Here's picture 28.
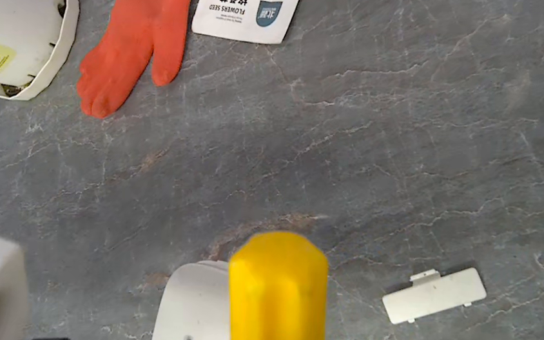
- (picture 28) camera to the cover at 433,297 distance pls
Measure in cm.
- 26.2 centimeters
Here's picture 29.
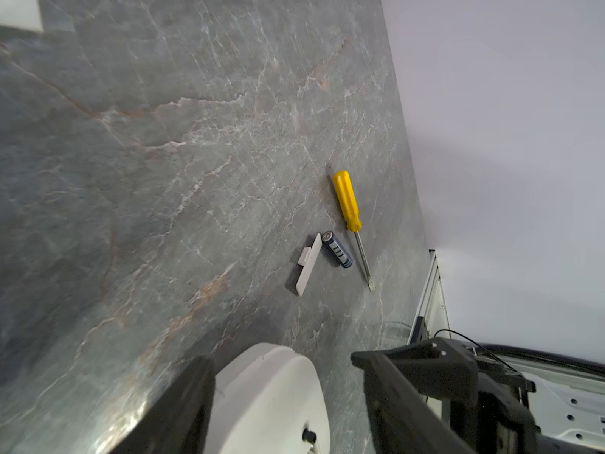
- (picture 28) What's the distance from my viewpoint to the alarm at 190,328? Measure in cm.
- 29.8 centimeters
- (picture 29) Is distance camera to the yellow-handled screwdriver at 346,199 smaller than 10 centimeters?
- No
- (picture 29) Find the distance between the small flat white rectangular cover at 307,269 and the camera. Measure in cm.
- 23.1 centimeters
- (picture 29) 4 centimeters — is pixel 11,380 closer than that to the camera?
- No
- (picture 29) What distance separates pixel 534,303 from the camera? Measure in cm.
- 61.1 centimeters
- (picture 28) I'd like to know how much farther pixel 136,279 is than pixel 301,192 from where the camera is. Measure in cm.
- 5.9 centimeters
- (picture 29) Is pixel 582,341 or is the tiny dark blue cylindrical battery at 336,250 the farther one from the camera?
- Pixel 582,341
